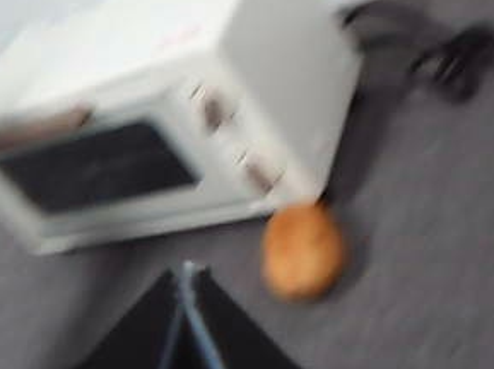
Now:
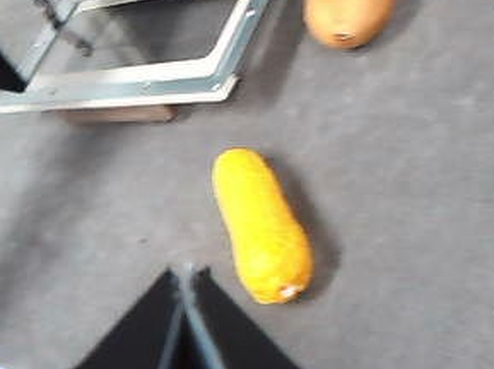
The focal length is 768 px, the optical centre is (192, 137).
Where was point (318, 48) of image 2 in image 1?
[277, 302]
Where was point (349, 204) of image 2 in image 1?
out of view
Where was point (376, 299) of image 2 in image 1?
out of view
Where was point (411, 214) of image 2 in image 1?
out of view
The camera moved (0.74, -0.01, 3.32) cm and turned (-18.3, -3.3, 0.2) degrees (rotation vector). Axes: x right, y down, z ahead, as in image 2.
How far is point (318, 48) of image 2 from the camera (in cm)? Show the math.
In image 1: (277, 302)
Lens distortion: small
Without the rotation = (277, 302) rotated by (18.3, 3.3, -0.2) degrees = (321, 54)
Parallax in y = 54 - 48 = 6 px, too small to triangulate
Depth by eye ≈ 60.5 cm
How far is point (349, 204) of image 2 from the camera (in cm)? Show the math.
In image 1: out of view, so can't triangulate
Depth by eye ≈ 49.9 cm
